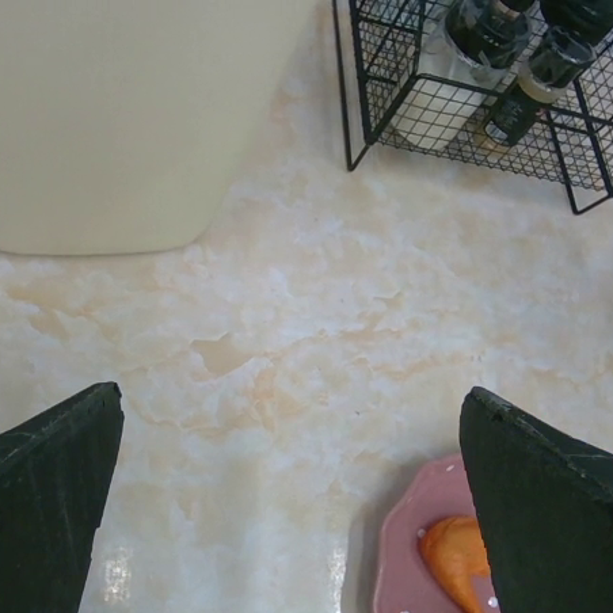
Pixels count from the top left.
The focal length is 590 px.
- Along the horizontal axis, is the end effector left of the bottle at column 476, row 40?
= Yep
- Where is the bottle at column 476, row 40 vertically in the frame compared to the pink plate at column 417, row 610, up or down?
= up
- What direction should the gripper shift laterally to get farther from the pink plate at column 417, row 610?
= left
